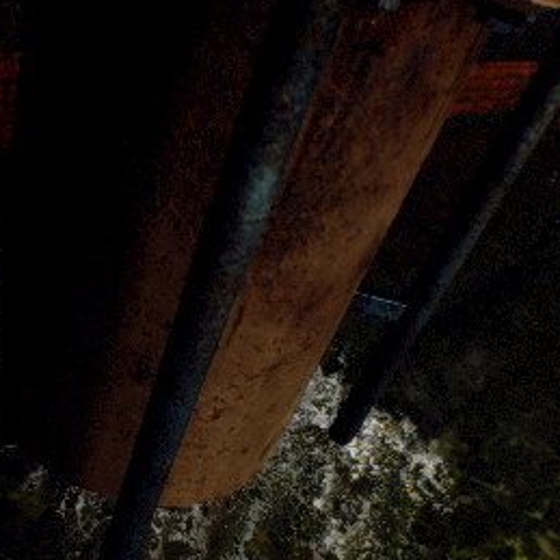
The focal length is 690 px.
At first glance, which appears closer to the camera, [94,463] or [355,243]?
[355,243]

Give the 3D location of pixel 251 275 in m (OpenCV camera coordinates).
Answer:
(-0.07, 0.00, 1.57)

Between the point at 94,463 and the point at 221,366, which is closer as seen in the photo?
the point at 221,366

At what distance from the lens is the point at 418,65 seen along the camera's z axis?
4.73 feet

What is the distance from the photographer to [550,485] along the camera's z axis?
945 cm

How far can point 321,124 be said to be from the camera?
1412 millimetres

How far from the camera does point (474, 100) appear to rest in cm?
683

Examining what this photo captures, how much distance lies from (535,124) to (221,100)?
3.06 ft

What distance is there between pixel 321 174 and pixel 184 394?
52 cm

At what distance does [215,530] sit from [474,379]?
854 centimetres

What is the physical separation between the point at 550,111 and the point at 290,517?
1.35 metres

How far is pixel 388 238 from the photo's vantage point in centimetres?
729

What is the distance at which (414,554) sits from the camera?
7365mm

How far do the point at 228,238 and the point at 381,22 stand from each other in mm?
483

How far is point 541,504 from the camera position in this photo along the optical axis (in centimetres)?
904

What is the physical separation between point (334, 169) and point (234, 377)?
579mm

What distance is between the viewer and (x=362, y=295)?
2193mm

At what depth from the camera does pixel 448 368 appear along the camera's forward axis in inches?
394

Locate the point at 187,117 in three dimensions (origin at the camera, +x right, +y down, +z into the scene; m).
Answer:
(-0.18, -0.29, 1.38)

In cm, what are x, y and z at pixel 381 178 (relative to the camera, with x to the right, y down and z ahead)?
(21, -20, 159)
